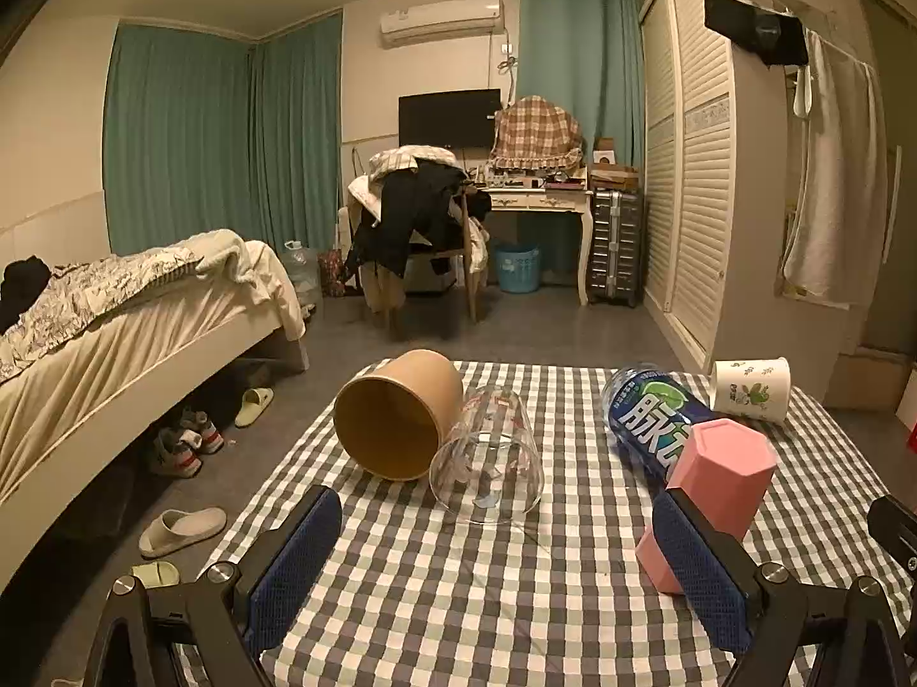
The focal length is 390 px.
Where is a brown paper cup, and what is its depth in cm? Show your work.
Location: (395, 414)
Edges: (363, 467), (428, 350)
Apparent span = √((428 - 363)² + (467 - 350)²) = 134 px
True span ≈ 11.1 cm
Depth = focal length × true span / apparent span = 390 × 11.1 / 134 = 32.3 cm
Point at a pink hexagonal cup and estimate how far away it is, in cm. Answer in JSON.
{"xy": [725, 468], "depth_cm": 16.4}
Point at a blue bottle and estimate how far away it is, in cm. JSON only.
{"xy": [646, 407], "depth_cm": 28.6}
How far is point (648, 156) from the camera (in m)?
2.136
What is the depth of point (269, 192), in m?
2.828
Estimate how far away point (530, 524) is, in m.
0.258
